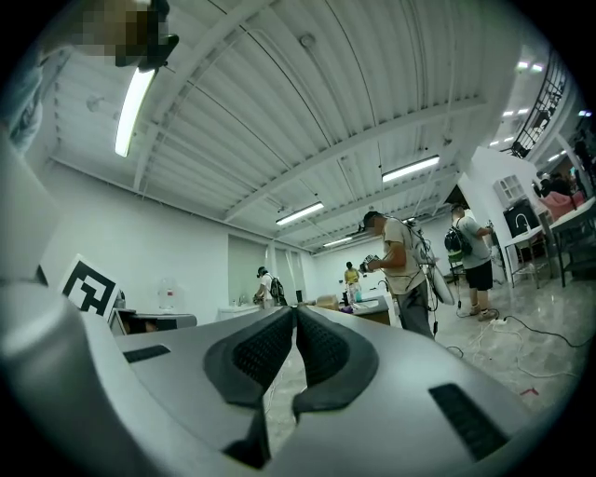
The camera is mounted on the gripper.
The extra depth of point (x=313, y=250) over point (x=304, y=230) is 0.72 meters.
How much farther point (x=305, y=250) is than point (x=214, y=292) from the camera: 2.74 meters.
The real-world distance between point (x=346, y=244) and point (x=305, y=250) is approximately 1.51 meters.
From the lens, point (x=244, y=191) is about 2.52 meters away.
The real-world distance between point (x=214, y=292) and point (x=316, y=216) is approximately 3.08 meters.
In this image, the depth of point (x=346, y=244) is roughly 4.78 meters.
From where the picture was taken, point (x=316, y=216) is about 3.85 meters away.
